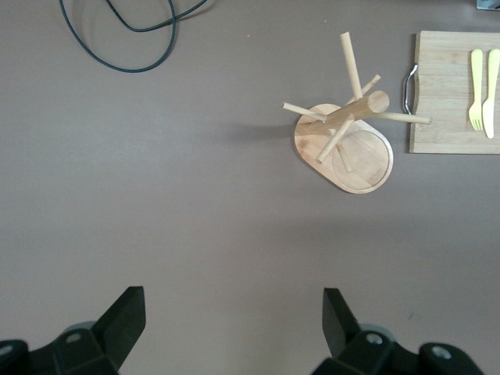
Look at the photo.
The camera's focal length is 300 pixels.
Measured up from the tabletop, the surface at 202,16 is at 0.0 inches.
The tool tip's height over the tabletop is 18.1 inches.
